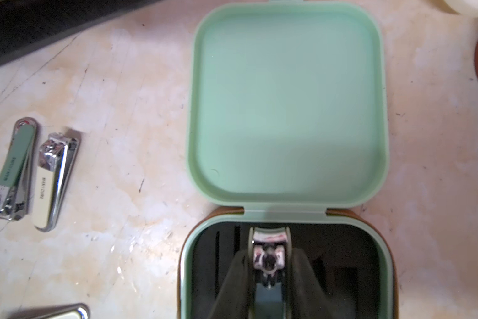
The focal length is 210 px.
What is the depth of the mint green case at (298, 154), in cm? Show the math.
Real size: about 12.2 cm
Edge pixels: (187, 156), (388, 154)
Size in the image = sqrt((388 - 187)^2 + (156 - 154)^2) = 201 px
Distance from the camera = focal length * real size / size in the image = 210 * 12.2 / 201 = 12.7 cm
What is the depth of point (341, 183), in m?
0.13
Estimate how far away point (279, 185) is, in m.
0.13
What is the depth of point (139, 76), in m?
0.14
